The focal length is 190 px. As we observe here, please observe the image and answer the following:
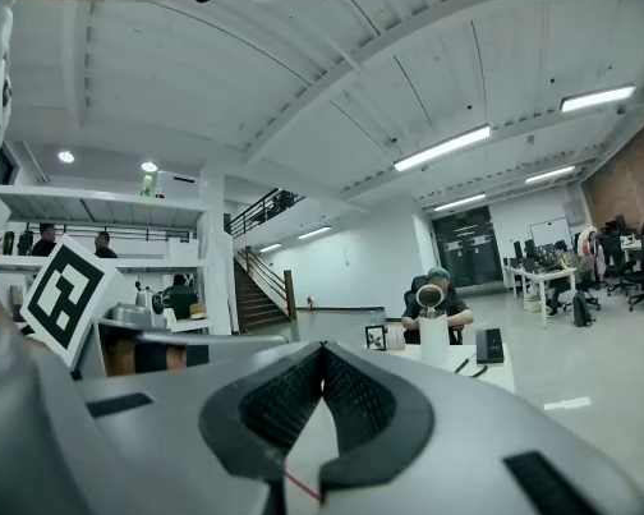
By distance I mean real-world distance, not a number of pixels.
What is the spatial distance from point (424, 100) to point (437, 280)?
1.873m

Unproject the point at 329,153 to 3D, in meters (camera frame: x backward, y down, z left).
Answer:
(-2.498, -1.442, -0.093)

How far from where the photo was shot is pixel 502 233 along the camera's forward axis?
13.414ft

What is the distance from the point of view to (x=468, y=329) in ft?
9.000

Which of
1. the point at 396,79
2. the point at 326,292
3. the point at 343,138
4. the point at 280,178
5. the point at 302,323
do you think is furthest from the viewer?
the point at 326,292

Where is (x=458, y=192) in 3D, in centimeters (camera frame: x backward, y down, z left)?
(-389.8, -153.9, -323.7)

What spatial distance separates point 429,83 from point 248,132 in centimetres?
197.4

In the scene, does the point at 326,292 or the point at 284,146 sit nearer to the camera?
the point at 284,146

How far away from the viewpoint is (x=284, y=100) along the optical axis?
152.5 centimetres

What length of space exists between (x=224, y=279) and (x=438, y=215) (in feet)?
19.290

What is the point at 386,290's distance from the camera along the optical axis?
14.309ft

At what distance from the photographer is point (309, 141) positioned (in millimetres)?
2197

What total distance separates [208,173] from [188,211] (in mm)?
738

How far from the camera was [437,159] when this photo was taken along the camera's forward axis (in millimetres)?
2436

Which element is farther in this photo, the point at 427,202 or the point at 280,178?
the point at 427,202

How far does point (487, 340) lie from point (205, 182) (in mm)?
2177

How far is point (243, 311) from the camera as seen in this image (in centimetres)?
418.9

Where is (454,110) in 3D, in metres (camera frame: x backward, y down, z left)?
(-1.642, -1.703, -1.533)

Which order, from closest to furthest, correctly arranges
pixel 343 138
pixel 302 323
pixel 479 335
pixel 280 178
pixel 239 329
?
pixel 479 335 < pixel 343 138 < pixel 280 178 < pixel 239 329 < pixel 302 323

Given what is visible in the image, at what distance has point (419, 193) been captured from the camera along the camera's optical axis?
13.661ft

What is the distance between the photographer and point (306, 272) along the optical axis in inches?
238.52

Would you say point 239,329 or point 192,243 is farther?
point 239,329

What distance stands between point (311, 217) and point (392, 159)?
2.364 m
